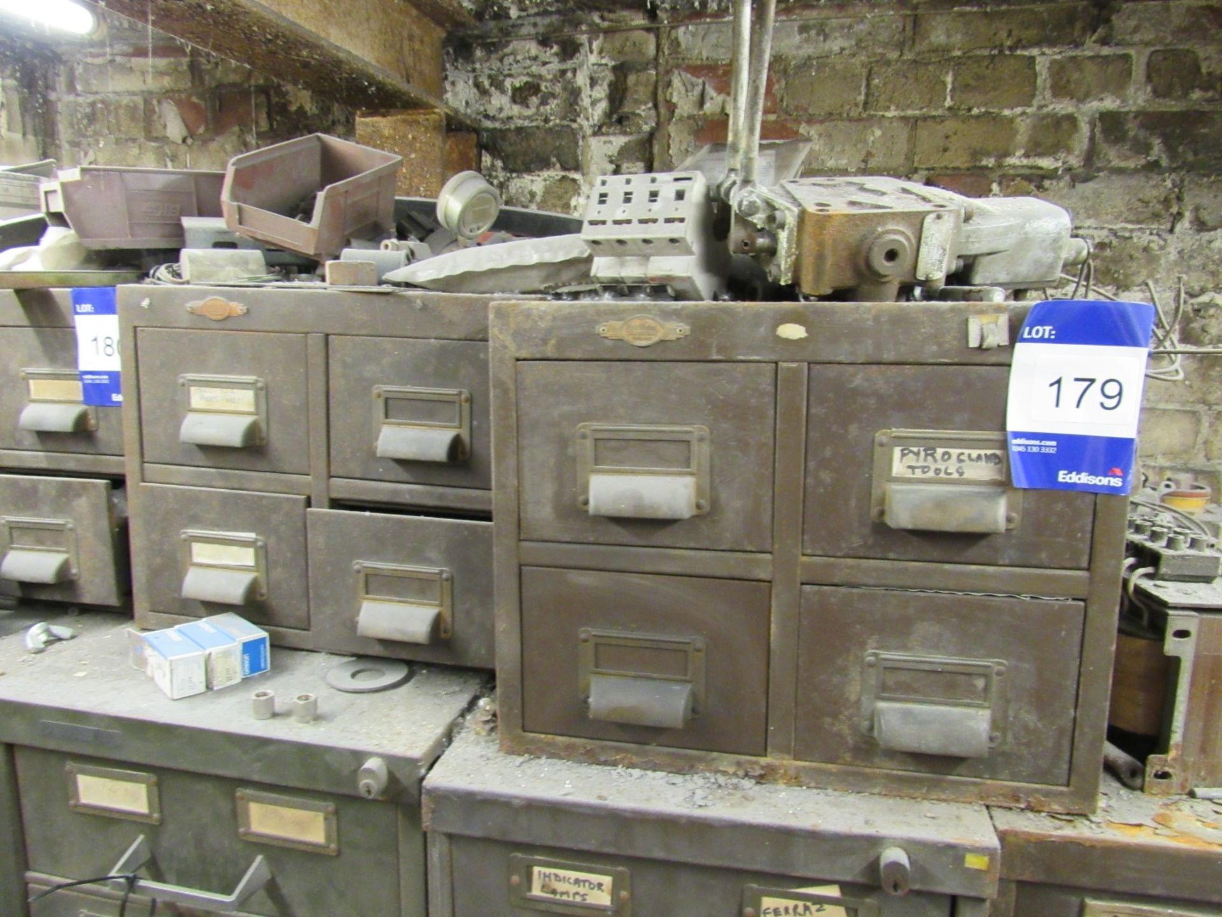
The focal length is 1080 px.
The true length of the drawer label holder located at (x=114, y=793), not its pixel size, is 7.9 cm.
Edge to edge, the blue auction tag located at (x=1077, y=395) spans 8.8 cm.
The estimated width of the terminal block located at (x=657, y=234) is 11.5 cm.
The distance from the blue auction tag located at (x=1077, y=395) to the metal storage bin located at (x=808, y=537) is 20.4 cm.
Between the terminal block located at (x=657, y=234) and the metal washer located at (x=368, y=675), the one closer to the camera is the terminal block.
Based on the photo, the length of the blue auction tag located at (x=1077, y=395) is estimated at 12.6 cm.
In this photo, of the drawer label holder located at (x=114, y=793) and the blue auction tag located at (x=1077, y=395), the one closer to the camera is the blue auction tag.
